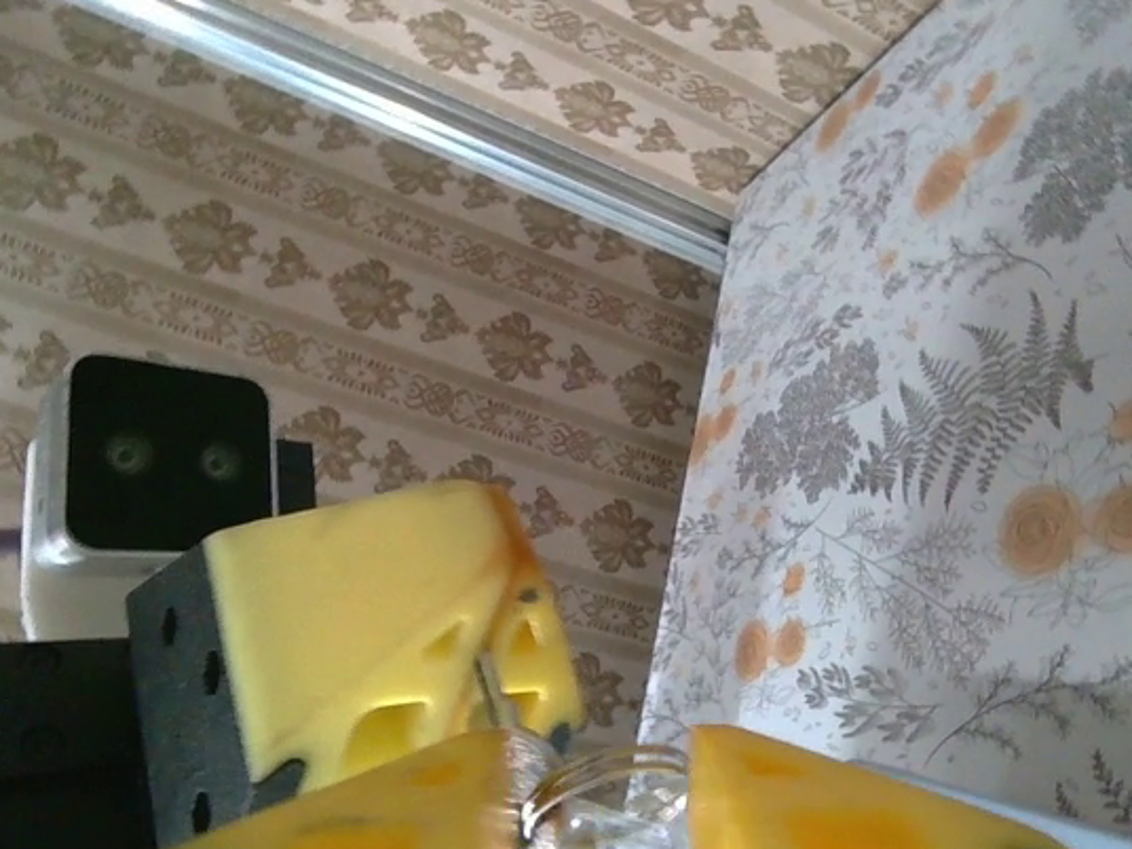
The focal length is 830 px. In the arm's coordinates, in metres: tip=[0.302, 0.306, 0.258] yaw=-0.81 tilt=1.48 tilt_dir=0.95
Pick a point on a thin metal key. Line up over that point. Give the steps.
Thin metal key: pixel (493, 693)
Where the gripper would land: right of the picture
Offset right in the picture ≈ -0.012 m
Offset up in the picture ≈ 0.015 m
Picture right, in the arm's axes = (cos(yaw), sin(yaw)) = (cos(-0.81), sin(-0.81)) = (0.689, -0.724)
Picture up, in the arm's axes = (-sin(yaw), cos(yaw)) = (0.724, 0.689)
Move = offset right × picture right + offset up × picture up = -0.012 × (0.689, -0.724) + 0.015 × (0.724, 0.689) = (0.003, 0.019) m
Target = tip + move = (0.302, 0.306) + (0.003, 0.019) = (0.305, 0.325) m
Length of the move = √(0.003² + 0.019²) = 0.019 m
Already lined up (within 0.02 m)? 0.019 < 0.02, so yes
